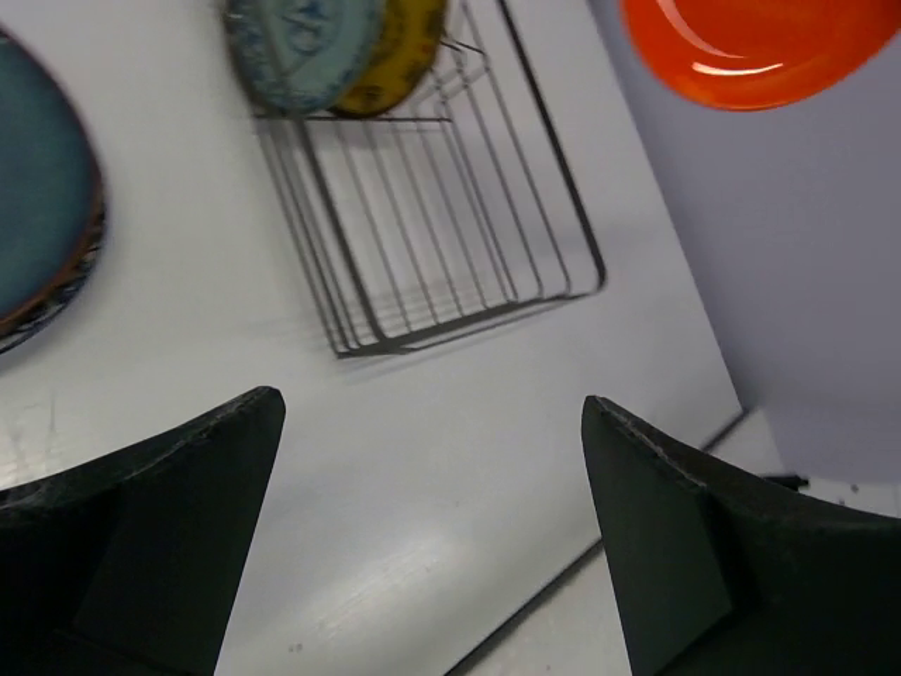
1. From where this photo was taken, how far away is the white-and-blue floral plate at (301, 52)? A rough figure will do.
41 centimeters
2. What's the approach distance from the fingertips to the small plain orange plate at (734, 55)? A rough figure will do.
21 centimeters
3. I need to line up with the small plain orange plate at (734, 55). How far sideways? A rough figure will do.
right 15 centimeters
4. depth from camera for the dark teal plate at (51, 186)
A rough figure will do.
30 centimeters
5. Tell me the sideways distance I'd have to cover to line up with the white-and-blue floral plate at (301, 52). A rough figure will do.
left 11 centimeters
